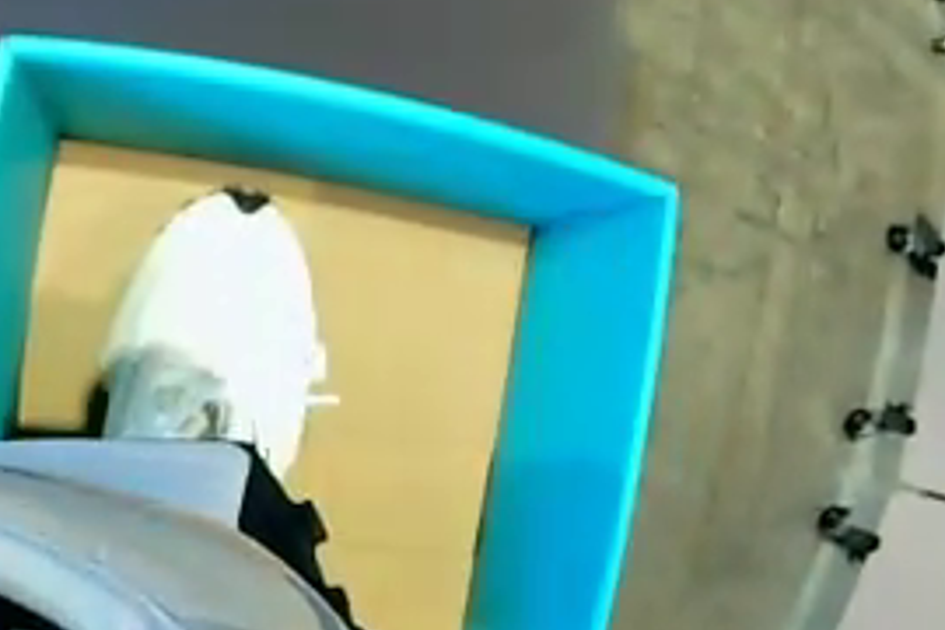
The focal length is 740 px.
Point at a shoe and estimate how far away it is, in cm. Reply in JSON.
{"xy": [211, 355], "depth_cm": 32.2}
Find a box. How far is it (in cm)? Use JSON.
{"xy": [593, 218], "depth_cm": 37.7}
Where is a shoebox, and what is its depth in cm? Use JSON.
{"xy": [491, 260], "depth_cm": 43.7}
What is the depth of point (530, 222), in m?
0.423
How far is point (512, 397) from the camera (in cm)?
44.2
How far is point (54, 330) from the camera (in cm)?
36.8
